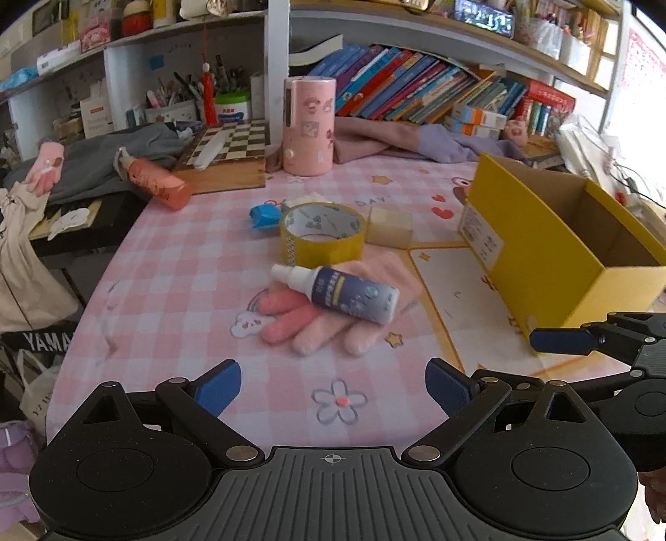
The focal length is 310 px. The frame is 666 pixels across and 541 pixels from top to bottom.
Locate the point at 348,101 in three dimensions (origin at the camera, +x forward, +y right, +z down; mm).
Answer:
(613, 30, -419)

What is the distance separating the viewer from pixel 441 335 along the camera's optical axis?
10.41 inches

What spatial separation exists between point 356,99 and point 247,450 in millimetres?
723

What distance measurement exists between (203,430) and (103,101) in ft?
2.77

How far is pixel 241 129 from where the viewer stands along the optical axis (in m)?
0.53

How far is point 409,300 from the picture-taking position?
28.3cm

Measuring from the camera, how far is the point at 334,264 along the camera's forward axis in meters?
0.29

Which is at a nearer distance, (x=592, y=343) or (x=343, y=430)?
(x=592, y=343)

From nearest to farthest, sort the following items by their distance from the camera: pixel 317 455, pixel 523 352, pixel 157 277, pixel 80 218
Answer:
pixel 317 455
pixel 523 352
pixel 157 277
pixel 80 218

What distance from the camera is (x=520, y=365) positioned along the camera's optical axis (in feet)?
0.79

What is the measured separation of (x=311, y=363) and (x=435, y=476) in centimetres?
19.1

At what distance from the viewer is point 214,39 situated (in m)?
0.59

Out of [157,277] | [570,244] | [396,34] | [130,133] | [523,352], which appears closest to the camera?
[570,244]

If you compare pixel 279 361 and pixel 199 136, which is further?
pixel 199 136

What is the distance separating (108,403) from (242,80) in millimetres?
832

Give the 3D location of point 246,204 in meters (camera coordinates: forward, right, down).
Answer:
(0.406, -0.122, -0.114)

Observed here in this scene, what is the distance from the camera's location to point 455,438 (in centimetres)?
6.3

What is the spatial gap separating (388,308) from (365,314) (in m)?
0.02

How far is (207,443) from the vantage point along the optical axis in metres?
0.06

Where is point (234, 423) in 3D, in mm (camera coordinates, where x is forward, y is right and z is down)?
(196, -71, 96)

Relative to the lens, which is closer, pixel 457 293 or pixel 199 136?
pixel 457 293

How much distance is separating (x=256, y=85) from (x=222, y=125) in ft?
0.38

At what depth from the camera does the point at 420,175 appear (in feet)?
1.69
